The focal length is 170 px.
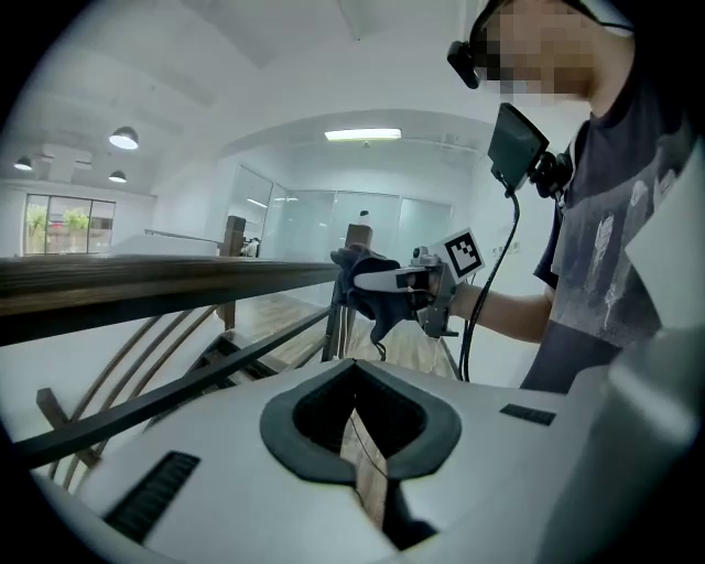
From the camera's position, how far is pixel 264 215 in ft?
9.984

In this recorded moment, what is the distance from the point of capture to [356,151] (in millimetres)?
2738

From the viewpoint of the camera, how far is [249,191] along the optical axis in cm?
255.0

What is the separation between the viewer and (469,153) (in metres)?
2.155

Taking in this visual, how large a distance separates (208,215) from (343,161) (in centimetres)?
256.0

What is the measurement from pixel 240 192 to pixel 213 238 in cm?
97.9

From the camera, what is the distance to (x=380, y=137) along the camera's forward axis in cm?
193.7

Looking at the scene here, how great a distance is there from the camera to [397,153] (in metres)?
2.556

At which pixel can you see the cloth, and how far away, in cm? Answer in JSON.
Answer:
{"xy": [386, 311], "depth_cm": 23.9}

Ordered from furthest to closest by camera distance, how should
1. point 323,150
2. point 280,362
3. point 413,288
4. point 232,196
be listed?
point 323,150, point 232,196, point 280,362, point 413,288

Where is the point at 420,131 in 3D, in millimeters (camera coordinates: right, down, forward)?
(997, -2272, 1916)

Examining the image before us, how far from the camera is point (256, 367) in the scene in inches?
50.00

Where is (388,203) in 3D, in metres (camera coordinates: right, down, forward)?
(0.603, -1.391, 2.770)

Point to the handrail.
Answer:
(132, 284)

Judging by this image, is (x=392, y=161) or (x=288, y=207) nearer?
(x=392, y=161)

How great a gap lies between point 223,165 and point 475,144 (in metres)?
3.825

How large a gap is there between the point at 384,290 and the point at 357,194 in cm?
315.0

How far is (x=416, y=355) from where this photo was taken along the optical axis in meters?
2.002

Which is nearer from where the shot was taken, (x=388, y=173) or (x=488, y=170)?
(x=488, y=170)
